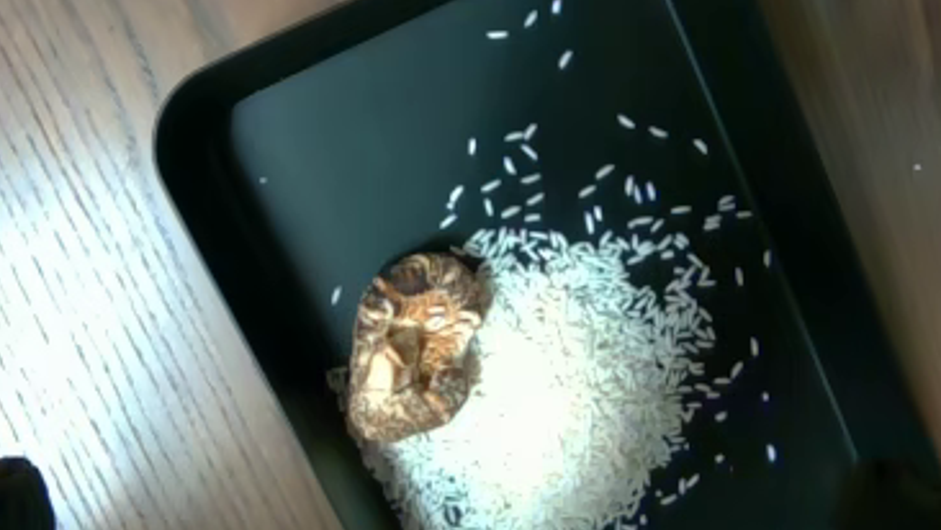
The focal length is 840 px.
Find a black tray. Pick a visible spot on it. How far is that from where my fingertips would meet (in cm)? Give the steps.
Where the fingertips would meet: at (436, 498), depth ≈ 9.5 cm
Black tray: at (312, 140), depth ≈ 28.5 cm
Ahead = object depth − fingertip depth = 28.5 − 9.5 = 19.0 cm
Right of the fingertips ≈ -4.4 cm
Down from the fingertips ≈ -5.5 cm
Total distance = √(ahead² + right² + down²) = √(19.0² + (-4.4)² + (-5.5)²) = 20.3 cm
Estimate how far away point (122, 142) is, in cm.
28.1
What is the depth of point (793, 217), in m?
0.292
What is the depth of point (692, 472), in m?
0.313
